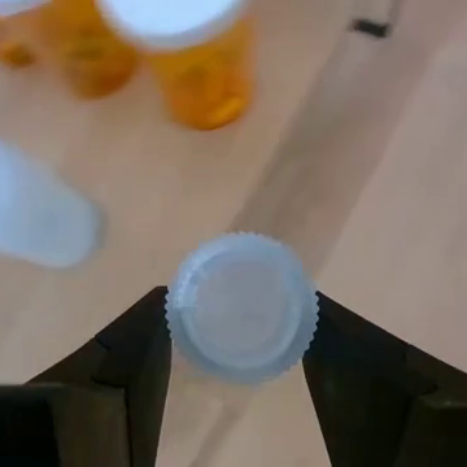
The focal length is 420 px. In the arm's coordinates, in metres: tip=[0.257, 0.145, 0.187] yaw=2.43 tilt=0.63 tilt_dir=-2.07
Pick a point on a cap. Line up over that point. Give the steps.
Cap: pixel (165, 25)
Spot straight below the gripper: (240, 310)
Gap right in the picture ~ -0.018 m
Gap up in the picture ~ 0.076 m
Picture right, in the arm's axes = (cos(yaw), sin(yaw)) = (cos(2.43), sin(2.43)) = (-0.757, 0.653)
Picture up, in the arm's axes = (-sin(yaw), cos(yaw)) = (-0.653, -0.757)
Move = gap right * picture right + gap up * picture up = -0.018 * (-0.757, 0.653) + 0.076 * (-0.653, -0.757) = (-0.036, -0.069) m
Target = tip + move = (0.257, 0.145) + (-0.036, -0.069) = (0.221, 0.076) m
Length of the move = sqrt((-0.036)**2 + (-0.069)**2) = 0.078 m
Lined up before moving (within 0.02 m)? 0.078 >= 0.02, so no
